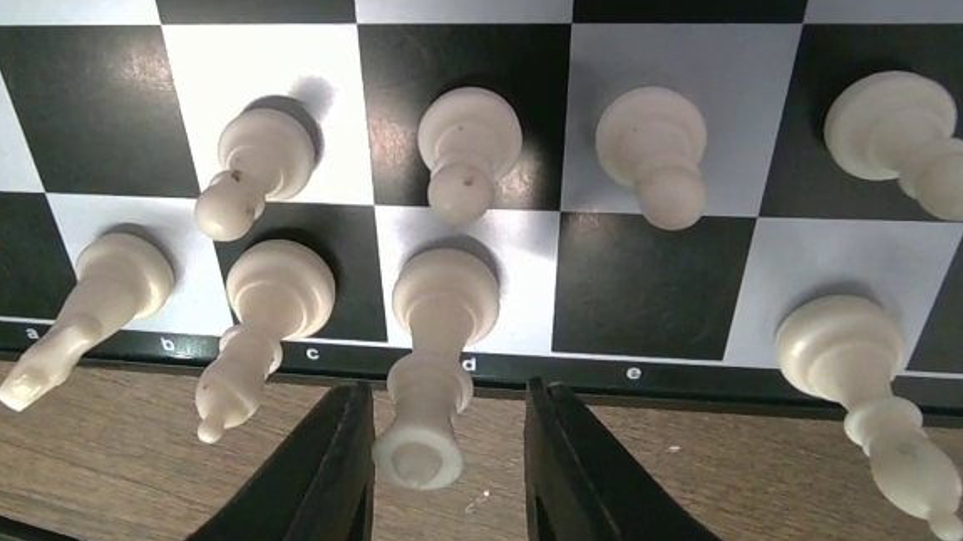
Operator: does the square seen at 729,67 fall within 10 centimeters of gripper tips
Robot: yes
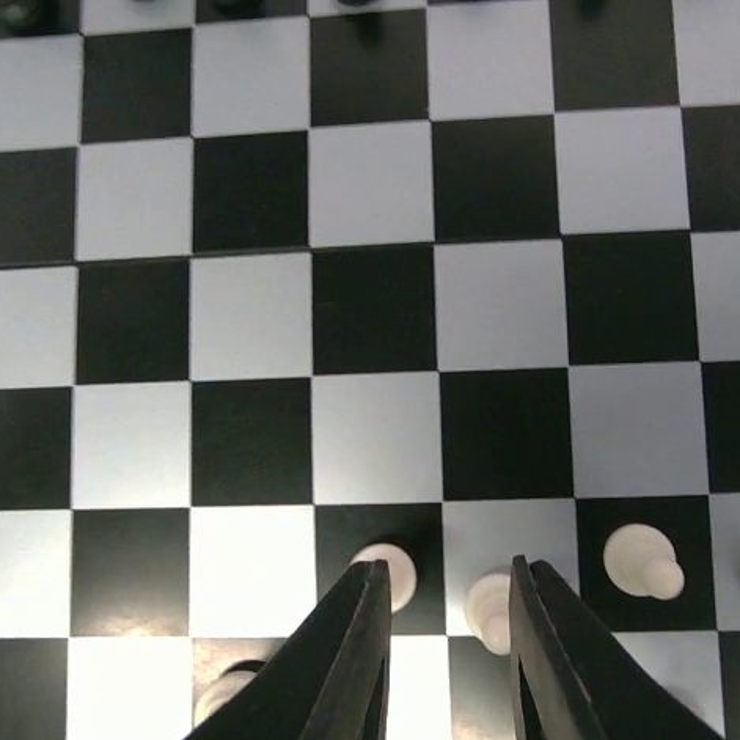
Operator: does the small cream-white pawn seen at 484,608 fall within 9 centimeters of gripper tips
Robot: yes
